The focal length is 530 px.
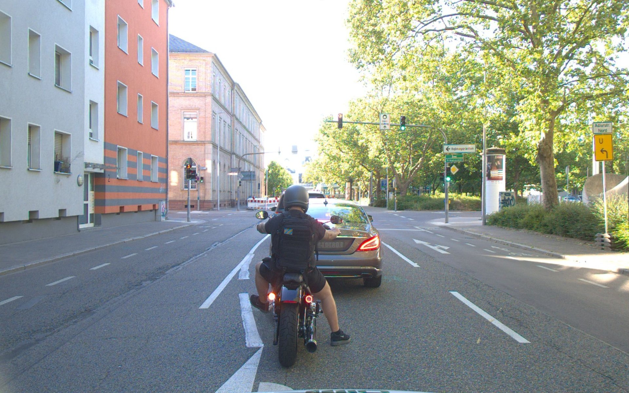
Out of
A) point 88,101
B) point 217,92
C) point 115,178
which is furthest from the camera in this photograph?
point 217,92

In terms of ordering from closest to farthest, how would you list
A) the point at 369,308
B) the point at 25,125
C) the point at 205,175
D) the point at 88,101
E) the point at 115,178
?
the point at 369,308
the point at 25,125
the point at 88,101
the point at 115,178
the point at 205,175

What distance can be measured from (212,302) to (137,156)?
1980 cm

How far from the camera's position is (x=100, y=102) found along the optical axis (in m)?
21.3

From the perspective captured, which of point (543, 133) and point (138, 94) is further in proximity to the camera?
point (138, 94)

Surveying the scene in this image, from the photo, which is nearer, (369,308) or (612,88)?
(369,308)

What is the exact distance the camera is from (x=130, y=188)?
81.3 ft

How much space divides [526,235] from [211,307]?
15665 mm

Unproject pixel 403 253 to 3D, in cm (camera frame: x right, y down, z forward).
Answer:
(224, 153, 1411)

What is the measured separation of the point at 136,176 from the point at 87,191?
15.2ft

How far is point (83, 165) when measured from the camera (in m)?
19.6

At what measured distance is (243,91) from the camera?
6434 cm

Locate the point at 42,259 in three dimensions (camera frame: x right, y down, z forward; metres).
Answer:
(-6.54, 1.50, 12.48)

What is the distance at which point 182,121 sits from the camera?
48164 millimetres

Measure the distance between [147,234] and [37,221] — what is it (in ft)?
14.2

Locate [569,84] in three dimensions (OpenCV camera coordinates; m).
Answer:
(9.43, -3.92, 19.97)

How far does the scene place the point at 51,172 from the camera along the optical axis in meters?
17.2

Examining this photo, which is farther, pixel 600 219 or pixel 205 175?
pixel 205 175

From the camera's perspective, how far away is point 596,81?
69.5 feet

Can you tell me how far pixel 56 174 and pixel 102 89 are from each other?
5254 mm

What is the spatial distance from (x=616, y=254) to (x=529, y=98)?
28.1 ft

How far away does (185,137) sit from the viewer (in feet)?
159

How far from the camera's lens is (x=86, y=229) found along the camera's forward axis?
20.1 meters
